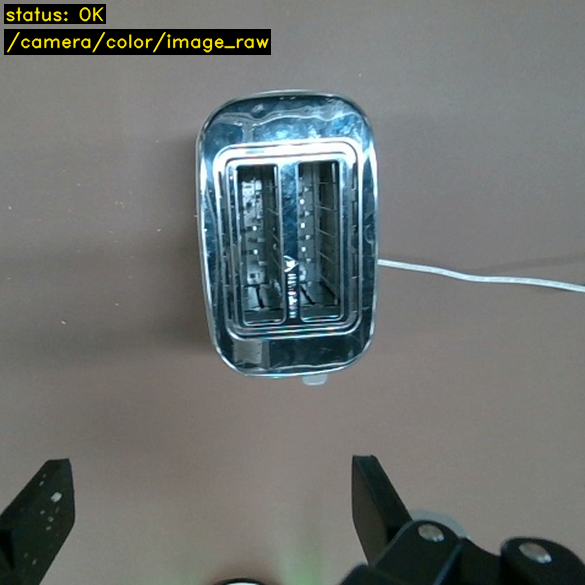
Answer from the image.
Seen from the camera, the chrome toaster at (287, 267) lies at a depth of 42cm.
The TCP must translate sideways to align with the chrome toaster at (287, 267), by 5cm to the right.
